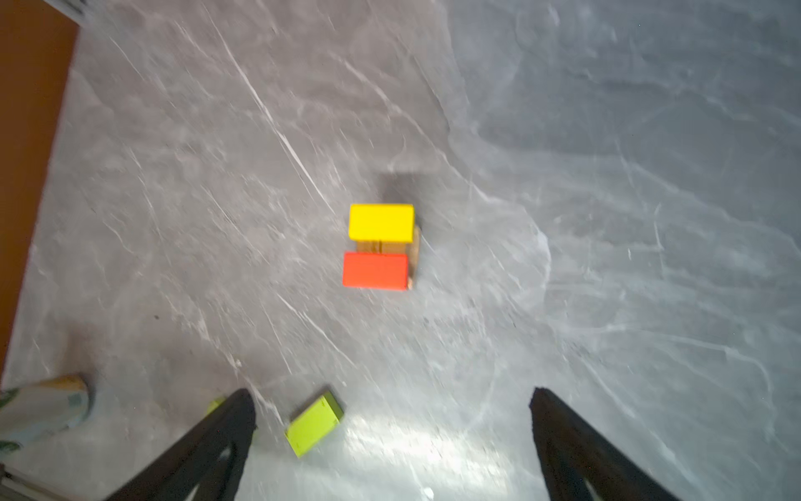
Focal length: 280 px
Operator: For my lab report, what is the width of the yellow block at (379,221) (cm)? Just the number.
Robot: 3.2
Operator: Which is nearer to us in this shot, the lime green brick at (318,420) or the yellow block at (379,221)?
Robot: yellow block
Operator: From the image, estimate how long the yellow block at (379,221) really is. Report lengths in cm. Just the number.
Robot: 6.0
